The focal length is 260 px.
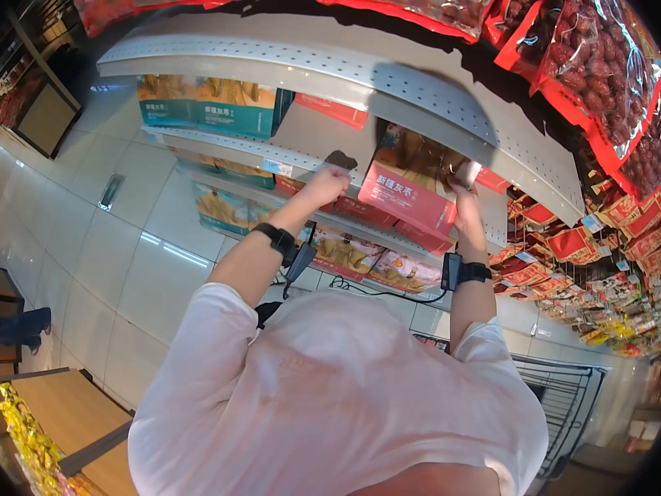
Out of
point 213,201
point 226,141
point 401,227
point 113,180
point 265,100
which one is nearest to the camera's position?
point 265,100

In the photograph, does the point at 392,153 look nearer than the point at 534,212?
Yes

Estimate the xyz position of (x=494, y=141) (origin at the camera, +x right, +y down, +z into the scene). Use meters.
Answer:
(0.271, -0.172, 0.328)

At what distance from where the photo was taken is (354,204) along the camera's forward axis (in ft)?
2.874

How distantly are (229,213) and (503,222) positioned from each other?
1.132 meters

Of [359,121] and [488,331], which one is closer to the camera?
[488,331]

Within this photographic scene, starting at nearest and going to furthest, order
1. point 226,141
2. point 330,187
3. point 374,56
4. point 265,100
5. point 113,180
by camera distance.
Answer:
point 374,56
point 330,187
point 265,100
point 226,141
point 113,180

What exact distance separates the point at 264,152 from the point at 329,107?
231 mm

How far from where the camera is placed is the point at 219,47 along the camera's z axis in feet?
1.005

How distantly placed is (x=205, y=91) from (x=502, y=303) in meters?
2.400

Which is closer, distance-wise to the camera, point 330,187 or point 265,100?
point 330,187

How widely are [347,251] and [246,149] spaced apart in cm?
68.1

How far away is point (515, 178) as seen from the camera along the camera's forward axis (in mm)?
360

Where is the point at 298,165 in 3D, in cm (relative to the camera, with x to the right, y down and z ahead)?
(-7.9, -20.6, 61.3)

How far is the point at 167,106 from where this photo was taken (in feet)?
1.741

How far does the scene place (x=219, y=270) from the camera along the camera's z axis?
0.332 m

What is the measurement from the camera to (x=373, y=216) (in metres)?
0.897

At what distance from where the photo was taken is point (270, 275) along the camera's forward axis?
1.262 feet

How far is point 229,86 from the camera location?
48.8 centimetres

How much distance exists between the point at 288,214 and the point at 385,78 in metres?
0.269

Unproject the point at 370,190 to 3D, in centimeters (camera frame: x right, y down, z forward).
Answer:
(8.6, -12.4, 53.5)

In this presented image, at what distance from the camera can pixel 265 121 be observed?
1.837ft

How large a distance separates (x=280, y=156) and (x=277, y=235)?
315mm
